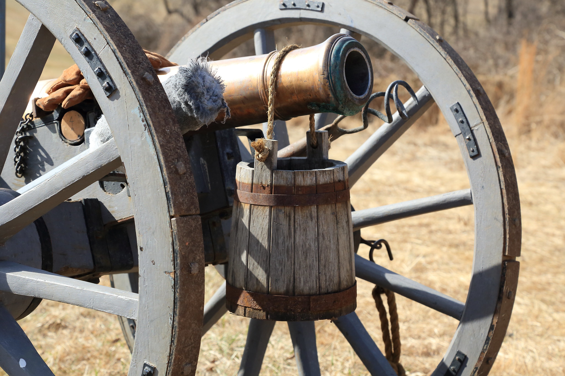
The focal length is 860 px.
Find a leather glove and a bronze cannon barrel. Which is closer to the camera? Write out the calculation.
Leather glove: at (79, 88), depth ≈ 203.0 cm
Bronze cannon barrel: at (295, 83), depth ≈ 178.3 cm
Comparison: 178.3 < 203.0
Closer: bronze cannon barrel
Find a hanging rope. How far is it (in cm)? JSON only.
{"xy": [271, 104], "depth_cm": 176.6}
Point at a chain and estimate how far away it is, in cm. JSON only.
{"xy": [22, 144], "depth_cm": 220.4}
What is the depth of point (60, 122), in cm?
213.0
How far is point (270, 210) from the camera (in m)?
1.742
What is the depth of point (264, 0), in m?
2.302
